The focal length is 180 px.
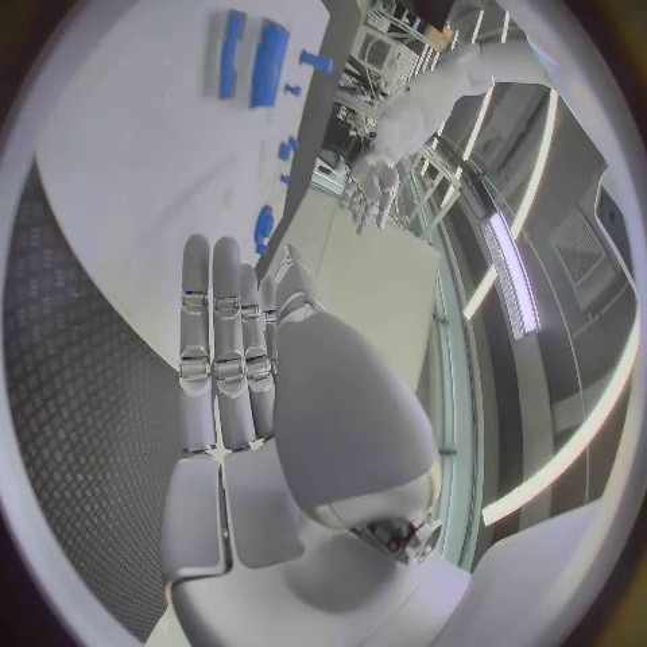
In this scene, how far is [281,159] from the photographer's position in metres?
0.245

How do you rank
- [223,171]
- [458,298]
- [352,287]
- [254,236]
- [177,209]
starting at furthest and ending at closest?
[458,298]
[352,287]
[254,236]
[223,171]
[177,209]

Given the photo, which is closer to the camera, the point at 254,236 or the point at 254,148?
the point at 254,148

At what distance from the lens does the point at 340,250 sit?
1.230 meters

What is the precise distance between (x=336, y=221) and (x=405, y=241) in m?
0.570

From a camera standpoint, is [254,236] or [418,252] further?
[418,252]

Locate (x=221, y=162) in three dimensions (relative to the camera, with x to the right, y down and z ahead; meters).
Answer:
(-0.087, -0.114, 0.123)

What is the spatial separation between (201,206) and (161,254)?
50mm

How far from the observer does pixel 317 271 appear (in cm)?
120.6

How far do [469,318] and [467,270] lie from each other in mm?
1038

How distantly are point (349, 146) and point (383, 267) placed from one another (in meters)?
1.050

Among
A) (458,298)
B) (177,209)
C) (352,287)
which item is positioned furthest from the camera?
(458,298)

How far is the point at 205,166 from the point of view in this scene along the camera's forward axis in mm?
106

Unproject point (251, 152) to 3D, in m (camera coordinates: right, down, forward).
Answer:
(-0.075, -0.152, 0.160)

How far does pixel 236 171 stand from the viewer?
15.1 cm

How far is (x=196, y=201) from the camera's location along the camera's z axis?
0.114 m

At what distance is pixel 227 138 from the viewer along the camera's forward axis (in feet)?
0.370

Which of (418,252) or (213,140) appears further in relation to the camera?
(418,252)

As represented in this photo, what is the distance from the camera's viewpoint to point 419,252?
130.7cm

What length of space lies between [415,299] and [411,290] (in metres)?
0.067

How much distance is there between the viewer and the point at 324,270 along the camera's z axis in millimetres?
1213

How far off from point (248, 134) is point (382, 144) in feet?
0.891

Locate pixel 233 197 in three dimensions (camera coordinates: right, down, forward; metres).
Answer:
(-0.094, -0.111, 0.169)
